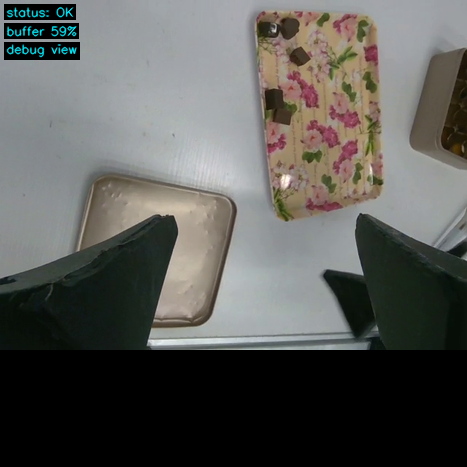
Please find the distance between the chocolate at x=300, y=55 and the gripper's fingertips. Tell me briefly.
The chocolate at x=300, y=55 lies roughly 14 inches from the fingertips.
